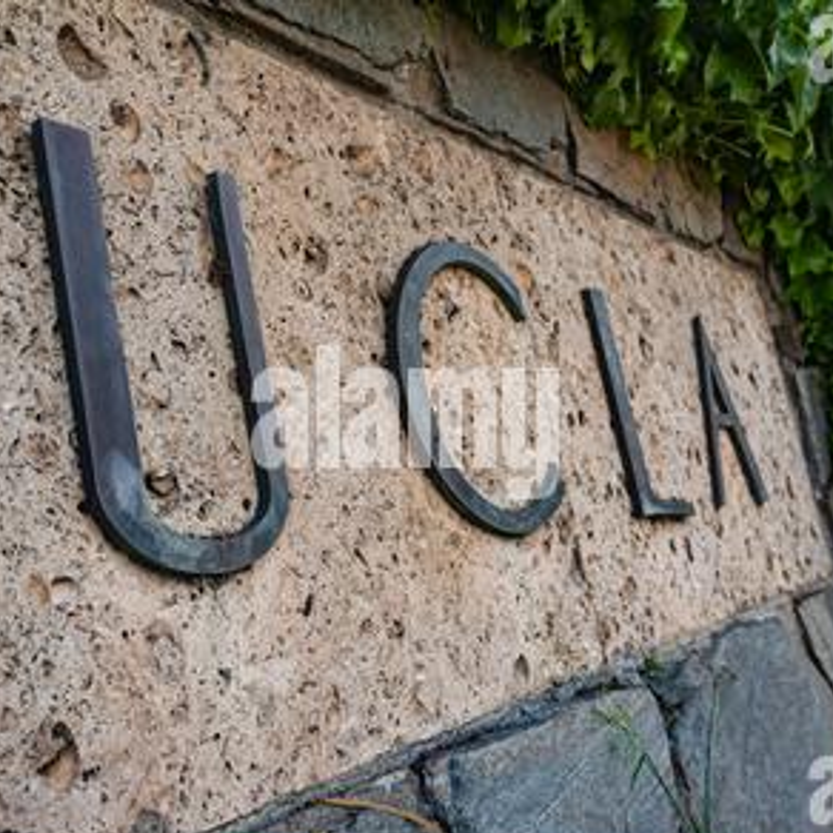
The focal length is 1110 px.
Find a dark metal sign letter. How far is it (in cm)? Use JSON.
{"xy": [112, 372], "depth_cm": 73.5}
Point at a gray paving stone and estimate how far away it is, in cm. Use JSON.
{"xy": [566, 785], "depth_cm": 95.3}
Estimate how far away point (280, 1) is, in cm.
91.7
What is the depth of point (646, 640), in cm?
113.9
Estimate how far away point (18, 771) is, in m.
0.659
